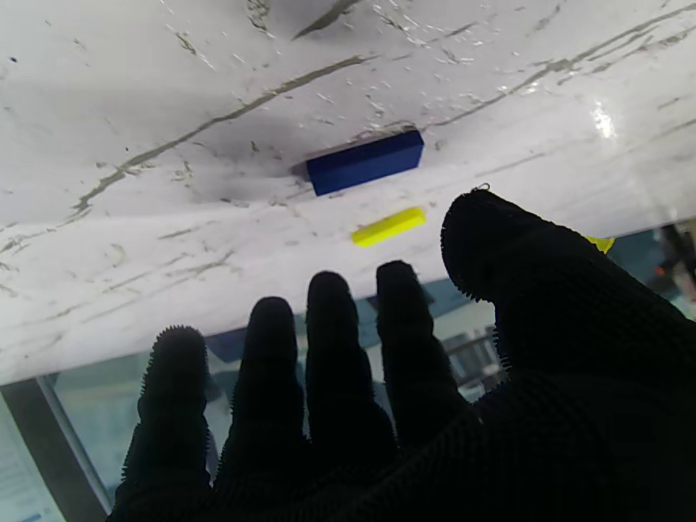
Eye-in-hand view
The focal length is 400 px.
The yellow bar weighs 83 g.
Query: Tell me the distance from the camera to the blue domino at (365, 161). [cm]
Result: 14.4cm
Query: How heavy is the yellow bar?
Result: The yellow bar weighs 83 g.
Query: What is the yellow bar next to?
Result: The dark blue block
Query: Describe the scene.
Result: A black, fabric-covered hand reaches toward a white marble-patterned surface with grey veins. A dark blue rectangular block and a smaller yellow bar lie on the surface. Parts of a room are visible beyond the surface's edge.
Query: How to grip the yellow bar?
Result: Pinch its long sides gently
